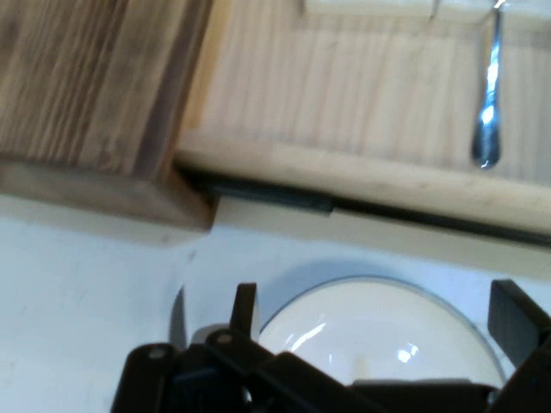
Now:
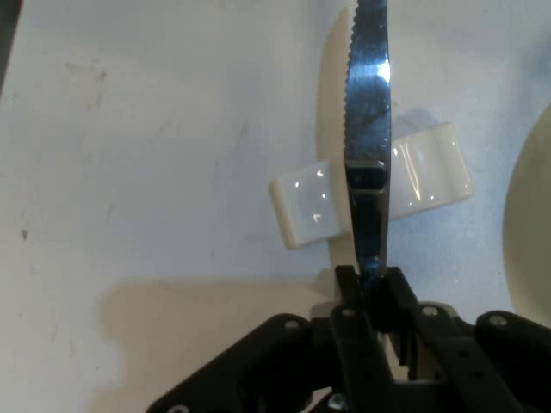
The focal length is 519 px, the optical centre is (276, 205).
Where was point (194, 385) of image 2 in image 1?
on the gripper
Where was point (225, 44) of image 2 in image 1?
[72, 344]
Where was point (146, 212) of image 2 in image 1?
out of view
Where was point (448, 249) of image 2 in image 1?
out of view
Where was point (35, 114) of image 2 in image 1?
out of view
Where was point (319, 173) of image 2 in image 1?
out of view
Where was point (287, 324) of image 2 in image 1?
on the gripper
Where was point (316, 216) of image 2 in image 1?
out of view
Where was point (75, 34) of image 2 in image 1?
out of view
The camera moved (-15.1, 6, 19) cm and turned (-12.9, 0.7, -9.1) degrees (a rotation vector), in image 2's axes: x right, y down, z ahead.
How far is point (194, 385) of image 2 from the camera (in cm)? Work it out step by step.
Same point in image 1: it moves with the camera, so can't triangulate
Estimated depth ≈ 10.7 cm
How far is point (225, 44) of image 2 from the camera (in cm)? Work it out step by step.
Same point in image 1: (72, 344)
Lens distortion: small
Without the rotation = (72, 344) rotated by (12.9, -0.7, 9.1) degrees = (60, 191)
Disparity in x = 60 − 225 = -165 px
Pixels from centre = 60 − 276 = -216 px
Depth = (focal length × move right − pixels from centre × move ahead) / disparity = (519 × (-15.1) − (-216) × 19) / (-165) = (-7836.9 − (-4104)) / (-165) = -3732.9 / (-165) = 22.6 cm
